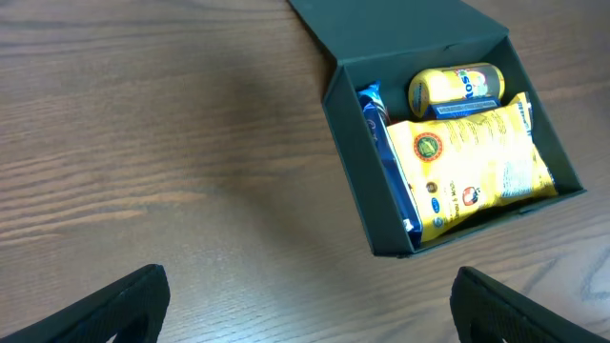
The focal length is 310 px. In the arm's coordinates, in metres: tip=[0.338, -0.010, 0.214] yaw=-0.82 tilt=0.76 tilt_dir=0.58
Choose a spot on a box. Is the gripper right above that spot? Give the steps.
Box: at (388, 38)
Where the gripper would land: (270, 268)
Error right in the picture ≈ 0.107 m
Error up in the picture ≈ 0.227 m
Picture right, in the arm's axes = (cos(yaw), sin(yaw)) = (cos(-0.82), sin(-0.82)) = (0.682, -0.731)
Picture up, in the arm's axes = (-sin(yaw), cos(yaw)) = (0.731, 0.682)
Move = error right * picture right + error up * picture up = 0.107 * (0.682, -0.731) + 0.227 * (0.731, 0.682) = (0.239, 0.077) m
New position = tip + move = (0.338, -0.010) + (0.239, 0.077) = (0.577, 0.067) m
Length of the move = sqrt(0.239^2 + 0.077^2) = 0.251 m
Lined up (within 0.02 m)? 0.251 >= 0.02, so no
